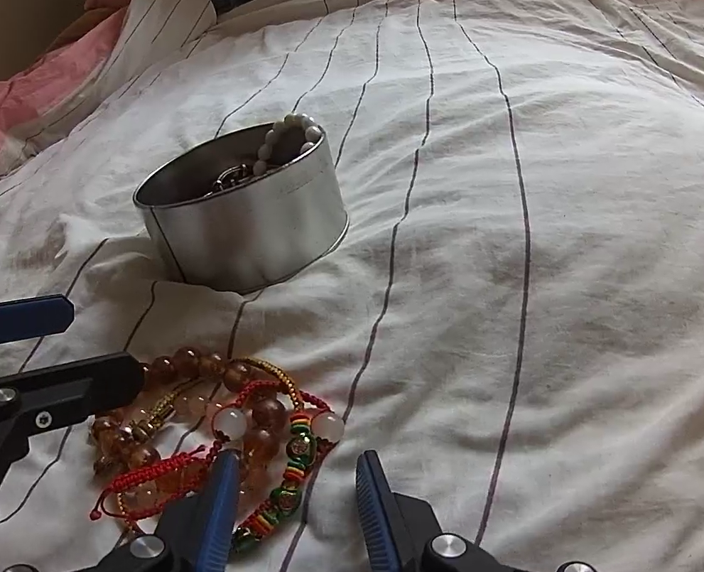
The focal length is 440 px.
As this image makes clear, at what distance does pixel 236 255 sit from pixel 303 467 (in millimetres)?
97

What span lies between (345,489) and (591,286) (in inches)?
4.34

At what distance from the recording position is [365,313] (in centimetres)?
16.3

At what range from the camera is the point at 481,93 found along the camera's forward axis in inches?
11.40

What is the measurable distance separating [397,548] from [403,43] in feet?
1.702

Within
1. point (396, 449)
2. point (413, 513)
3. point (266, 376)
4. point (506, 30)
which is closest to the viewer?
point (413, 513)

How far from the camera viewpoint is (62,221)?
239 mm

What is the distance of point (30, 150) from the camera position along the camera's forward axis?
499 millimetres

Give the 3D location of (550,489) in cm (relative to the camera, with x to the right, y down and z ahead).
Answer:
(5.8, 5.4, 10.5)

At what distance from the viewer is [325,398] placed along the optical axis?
142 mm

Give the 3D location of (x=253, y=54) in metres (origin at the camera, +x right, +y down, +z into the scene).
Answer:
(-0.133, -0.350, 0.575)

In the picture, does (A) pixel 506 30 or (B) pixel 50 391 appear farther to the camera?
(A) pixel 506 30

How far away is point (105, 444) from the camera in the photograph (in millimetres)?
134

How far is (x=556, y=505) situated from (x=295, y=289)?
0.123 m

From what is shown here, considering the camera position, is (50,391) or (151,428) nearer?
(50,391)

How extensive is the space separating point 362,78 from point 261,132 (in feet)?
0.648

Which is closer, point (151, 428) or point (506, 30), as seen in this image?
point (151, 428)

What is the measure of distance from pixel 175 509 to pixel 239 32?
82.3 centimetres

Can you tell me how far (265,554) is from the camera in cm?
10.9

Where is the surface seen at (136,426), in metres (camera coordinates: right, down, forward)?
(-0.080, 0.051, 0.142)

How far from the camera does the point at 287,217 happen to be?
7.14 inches

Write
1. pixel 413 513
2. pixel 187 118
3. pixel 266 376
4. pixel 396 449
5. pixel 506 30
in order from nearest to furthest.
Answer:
1. pixel 413 513
2. pixel 396 449
3. pixel 266 376
4. pixel 187 118
5. pixel 506 30

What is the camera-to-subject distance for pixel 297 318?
0.542 ft
